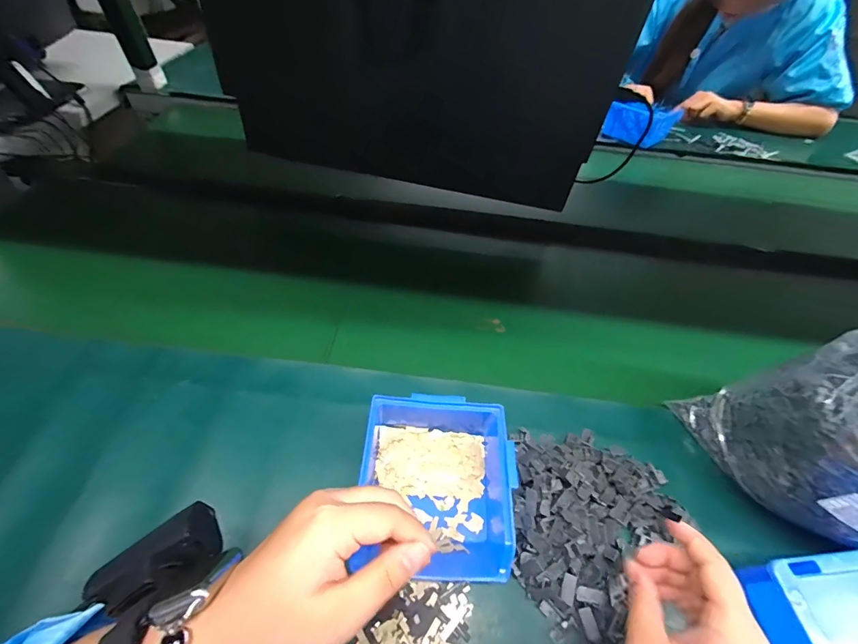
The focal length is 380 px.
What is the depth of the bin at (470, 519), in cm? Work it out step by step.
Edges: (437, 395), (438, 581)
True size ≈ 16.5 cm
Size in pixels = √((438 - 437)² + (581 - 395)²) = 186 px
Distance from the camera = focal length · true size / size in pixels = 380 · 16.5 / 186 = 33.7 cm
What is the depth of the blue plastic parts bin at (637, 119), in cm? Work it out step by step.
Edges: (607, 112), (678, 121)
True size ≈ 16.2 cm
Size in pixels = √((678 - 607)² + (121 - 112)²) = 72 px
Distance from the camera = focal length · true size / size in pixels = 380 · 16.2 / 72 = 85.5 cm
